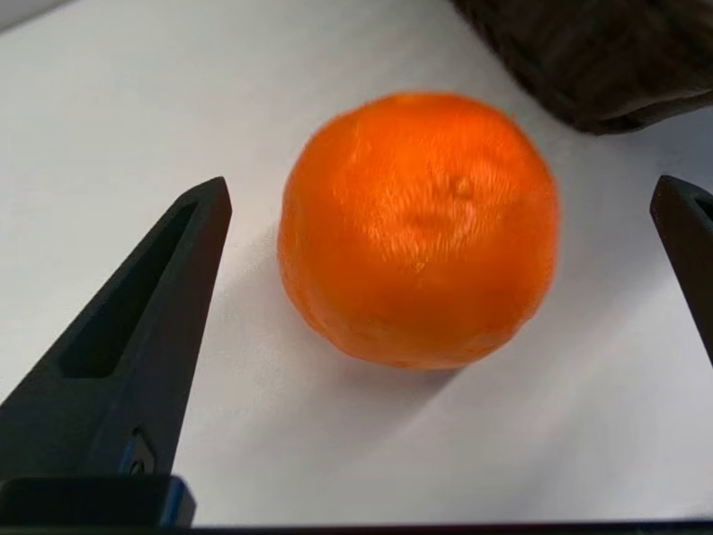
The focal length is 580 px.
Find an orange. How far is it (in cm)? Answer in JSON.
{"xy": [422, 214], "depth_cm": 13.0}
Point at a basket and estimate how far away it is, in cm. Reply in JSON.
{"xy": [662, 1], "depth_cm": 13.2}
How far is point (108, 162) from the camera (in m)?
0.193
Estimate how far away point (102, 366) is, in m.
0.080
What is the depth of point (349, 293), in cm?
13.4
